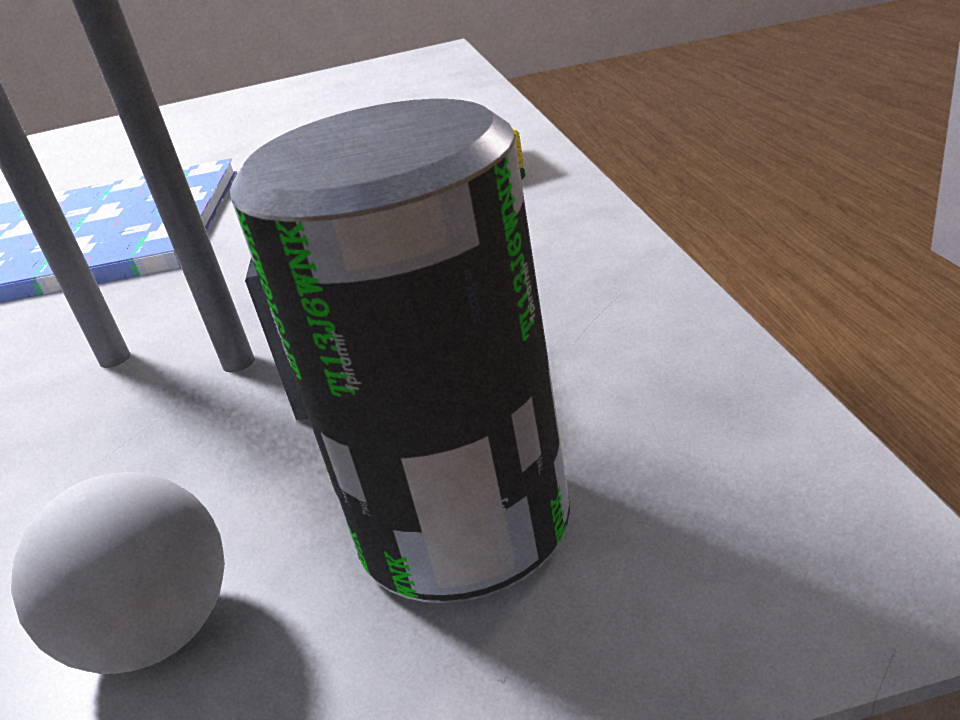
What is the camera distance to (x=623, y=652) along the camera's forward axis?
0.666 ft

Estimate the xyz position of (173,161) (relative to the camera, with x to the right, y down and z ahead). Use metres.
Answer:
(-0.116, -0.075, 0.308)

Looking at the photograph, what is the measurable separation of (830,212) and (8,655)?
6.761ft

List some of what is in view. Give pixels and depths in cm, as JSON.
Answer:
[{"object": "ball", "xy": [117, 573], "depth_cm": 19.7}]

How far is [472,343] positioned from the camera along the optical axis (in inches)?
7.14

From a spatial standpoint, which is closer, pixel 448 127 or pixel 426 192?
pixel 426 192

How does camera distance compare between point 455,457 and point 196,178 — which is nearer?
point 455,457

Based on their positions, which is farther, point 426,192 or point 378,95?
point 378,95

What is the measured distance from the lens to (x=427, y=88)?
0.713 metres

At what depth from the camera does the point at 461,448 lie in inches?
7.62

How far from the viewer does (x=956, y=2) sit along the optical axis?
338.1 centimetres

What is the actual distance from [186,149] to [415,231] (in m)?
0.585

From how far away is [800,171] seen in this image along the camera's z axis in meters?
2.221

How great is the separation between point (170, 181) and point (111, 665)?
0.180 metres

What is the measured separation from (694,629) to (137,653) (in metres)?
0.140

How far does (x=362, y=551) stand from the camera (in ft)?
0.745

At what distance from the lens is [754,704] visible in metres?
0.186

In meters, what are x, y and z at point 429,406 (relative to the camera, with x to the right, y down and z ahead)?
(-0.012, 0.011, 0.185)
